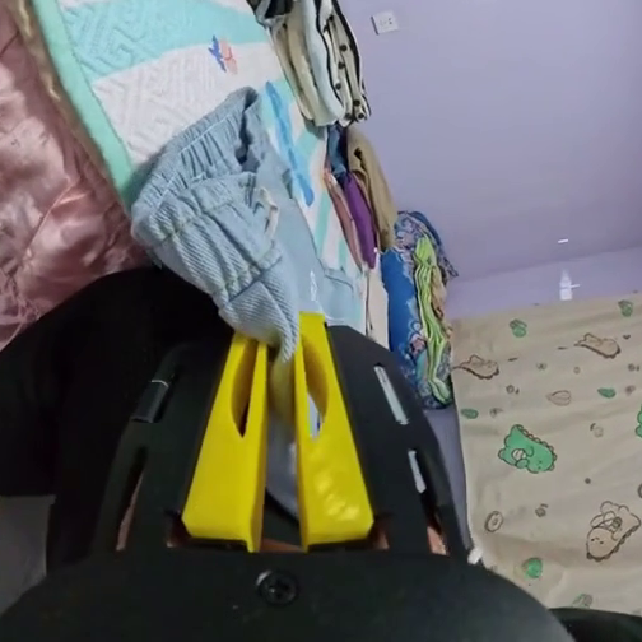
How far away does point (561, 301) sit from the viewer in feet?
6.793

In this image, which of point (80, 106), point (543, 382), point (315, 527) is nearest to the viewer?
point (315, 527)

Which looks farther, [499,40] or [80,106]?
[499,40]

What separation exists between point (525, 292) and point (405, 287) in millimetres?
1105

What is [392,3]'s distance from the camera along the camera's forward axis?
1.403 metres

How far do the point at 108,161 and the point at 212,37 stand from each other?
25.5 cm

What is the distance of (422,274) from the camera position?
1.931 meters

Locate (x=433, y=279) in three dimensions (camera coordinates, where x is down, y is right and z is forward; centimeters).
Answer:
(-24.1, 66.9, 205.8)

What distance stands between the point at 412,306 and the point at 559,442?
3.285 ft

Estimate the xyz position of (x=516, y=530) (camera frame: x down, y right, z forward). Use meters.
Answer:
(0.918, 0.878, 1.302)

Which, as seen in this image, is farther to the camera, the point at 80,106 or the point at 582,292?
the point at 582,292

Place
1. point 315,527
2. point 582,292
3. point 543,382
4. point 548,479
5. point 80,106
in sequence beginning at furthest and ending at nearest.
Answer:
point 582,292 → point 543,382 → point 548,479 → point 80,106 → point 315,527

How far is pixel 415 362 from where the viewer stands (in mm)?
1645

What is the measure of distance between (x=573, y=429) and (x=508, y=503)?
19.29 inches

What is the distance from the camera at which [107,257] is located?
0.297 m

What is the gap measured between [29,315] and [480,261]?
2.675m

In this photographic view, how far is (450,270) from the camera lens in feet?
7.879

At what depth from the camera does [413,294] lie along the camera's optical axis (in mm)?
1772

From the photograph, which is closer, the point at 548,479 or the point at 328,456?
the point at 328,456

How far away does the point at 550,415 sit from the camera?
5.148ft

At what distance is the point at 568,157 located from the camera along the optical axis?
185.9 cm

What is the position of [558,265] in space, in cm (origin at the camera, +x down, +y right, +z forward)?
(-39.6, 178.5, 234.5)
